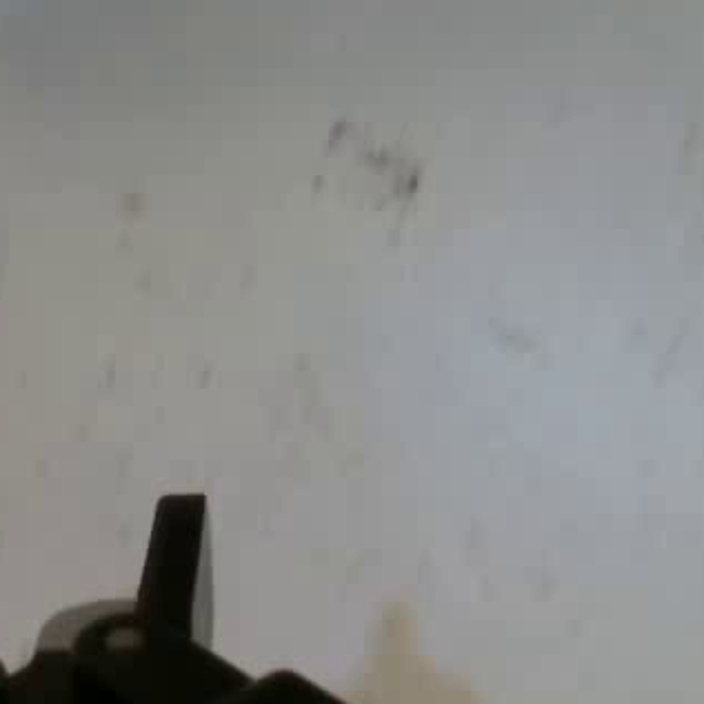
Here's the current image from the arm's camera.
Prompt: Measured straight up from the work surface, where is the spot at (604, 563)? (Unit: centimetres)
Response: 0.0

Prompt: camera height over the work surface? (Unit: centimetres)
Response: 43.4

